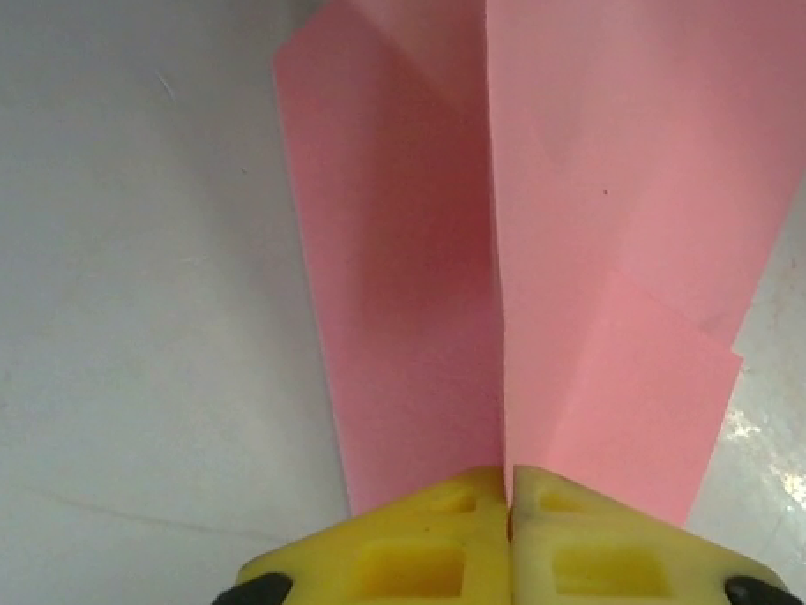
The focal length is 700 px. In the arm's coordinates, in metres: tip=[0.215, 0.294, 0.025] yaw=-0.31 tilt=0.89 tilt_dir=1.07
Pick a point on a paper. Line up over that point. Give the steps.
Paper: pixel (556, 112)
Going straight down, the gripper lands at: (486, 506)
Error right in the image ≈ 0.011 m
Error up in the image ≈ 0.071 m
Image right, in the arm's axes = (cos(yaw), sin(yaw)) = (cos(-0.31), sin(-0.31)) = (0.952, -0.305)
Image up, in the arm's axes = (-sin(yaw), cos(yaw)) = (0.305, 0.952)
Move = error right * image right + error up * image up = 0.011 * (0.952, -0.305) + 0.071 * (0.305, 0.952) = (0.032, 0.064) m
Goal = tip + move = (0.215, 0.294) + (0.032, 0.064) = (0.247, 0.358) m
Length of the move = sqrt(0.032^2 + 0.064^2) = 0.072 m
Lined up before the move (within 0.02 m)? 0.072 >= 0.02, so no
